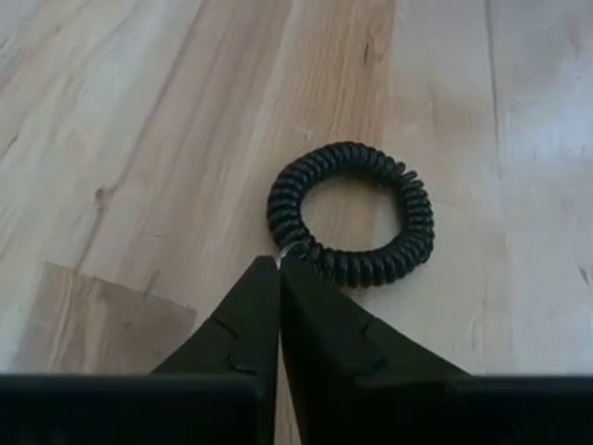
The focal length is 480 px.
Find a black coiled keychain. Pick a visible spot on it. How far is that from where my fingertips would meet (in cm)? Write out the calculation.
Where the fingertips would meet: at (280, 281), depth ≈ 11.0 cm
Black coiled keychain: at (369, 268), depth ≈ 13.0 cm
Forward = object depth - fingertip depth = 13.0 - 11.0 = 2.0 cm
Right of the fingertips ≈ 2.6 cm
Down from the fingertips ≈ 0.0 cm
Distance = sqrt(forward^2 + right^2 + down^2) = sqrt(2.0^2 + 2.6^2 + 0.0^2) = 3.3 cm
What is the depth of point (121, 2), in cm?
17.7
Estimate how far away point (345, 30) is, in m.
0.194
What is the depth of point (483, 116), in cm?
18.2
